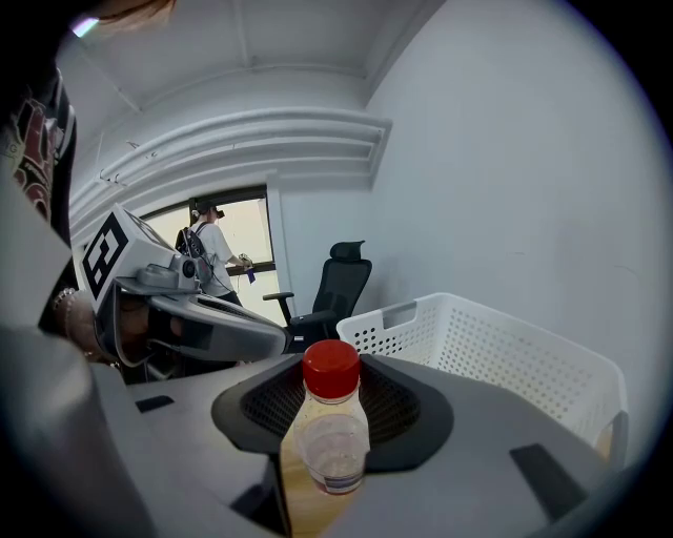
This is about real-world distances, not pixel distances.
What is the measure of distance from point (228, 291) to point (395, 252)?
1.506 m

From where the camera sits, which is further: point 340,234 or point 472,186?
point 340,234

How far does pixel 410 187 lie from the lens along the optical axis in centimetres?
100.1

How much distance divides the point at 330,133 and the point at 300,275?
1.339 m

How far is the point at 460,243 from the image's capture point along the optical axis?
0.722m

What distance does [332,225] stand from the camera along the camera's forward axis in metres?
1.535

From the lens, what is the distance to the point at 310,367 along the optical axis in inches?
3.56

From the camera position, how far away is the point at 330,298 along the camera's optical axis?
1.278m

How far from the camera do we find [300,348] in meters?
1.000

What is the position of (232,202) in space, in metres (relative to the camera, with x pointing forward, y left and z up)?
(1.457, 1.127, 0.793)

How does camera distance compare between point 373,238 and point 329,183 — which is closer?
point 329,183

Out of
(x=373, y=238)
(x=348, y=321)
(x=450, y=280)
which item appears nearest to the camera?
(x=348, y=321)

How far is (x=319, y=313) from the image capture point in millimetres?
809

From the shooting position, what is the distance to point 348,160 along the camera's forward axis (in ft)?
4.732

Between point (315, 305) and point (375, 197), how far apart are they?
1.198m

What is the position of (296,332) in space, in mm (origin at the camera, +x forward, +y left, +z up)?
(1159, 314, -436)

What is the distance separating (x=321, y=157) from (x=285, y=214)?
2.289 feet

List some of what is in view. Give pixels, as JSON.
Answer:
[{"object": "bottle", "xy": [328, 436]}, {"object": "perforated white basket", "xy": [494, 347]}]
